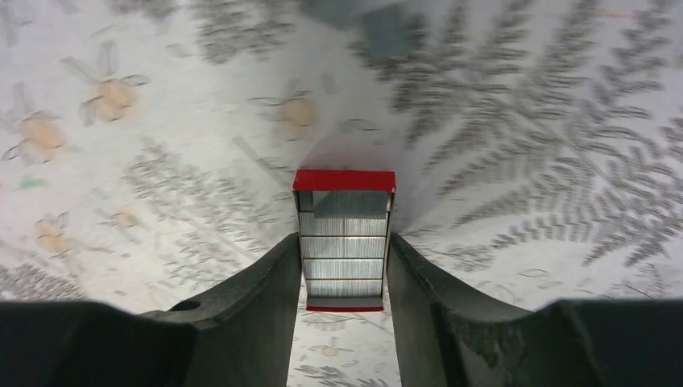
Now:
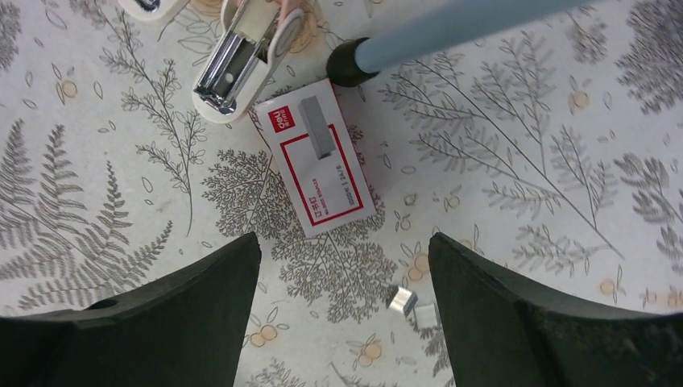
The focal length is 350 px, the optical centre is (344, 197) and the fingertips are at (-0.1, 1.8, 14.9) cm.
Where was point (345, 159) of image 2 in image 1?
out of view
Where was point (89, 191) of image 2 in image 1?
out of view
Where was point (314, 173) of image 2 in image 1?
out of view
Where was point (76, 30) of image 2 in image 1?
out of view
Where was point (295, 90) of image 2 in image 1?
out of view
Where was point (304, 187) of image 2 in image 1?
out of view
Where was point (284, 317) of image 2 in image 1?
[132, 61]
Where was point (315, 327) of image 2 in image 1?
[188, 76]
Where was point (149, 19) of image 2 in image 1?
out of view
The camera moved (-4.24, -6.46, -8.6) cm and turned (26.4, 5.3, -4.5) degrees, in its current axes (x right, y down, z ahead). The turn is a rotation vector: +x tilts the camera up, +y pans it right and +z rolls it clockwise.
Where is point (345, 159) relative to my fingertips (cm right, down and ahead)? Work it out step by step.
Same point in image 1: out of view, so can't triangulate
Estimated depth ~ 16.6 cm
Right of the camera = (x - centre x) * depth / focal length = (345 - 344) * 16.6 / 350 = 0.0 cm
Down from the camera = (y - centre y) * depth / focal length = (159 - 197) * 16.6 / 350 = -1.8 cm
Offset = (right, down, depth) - fingertips = (0.0, -1.8, 16.6) - (-0.1, 1.8, 14.9) = (0.1, -3.6, 1.7) cm
Between the fingers? no
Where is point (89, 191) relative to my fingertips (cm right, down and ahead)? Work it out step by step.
Same point in image 1: out of view, so can't triangulate
Estimated depth ~ 18.1 cm
Right of the camera ~ -13.4 cm
Down from the camera ~ -0.3 cm
Offset = (right, down, depth) - fingertips = (-13.4, -0.3, 18.1) - (-0.1, 1.8, 14.9) = (-13.3, -2.1, 3.2) cm
Between the fingers? no
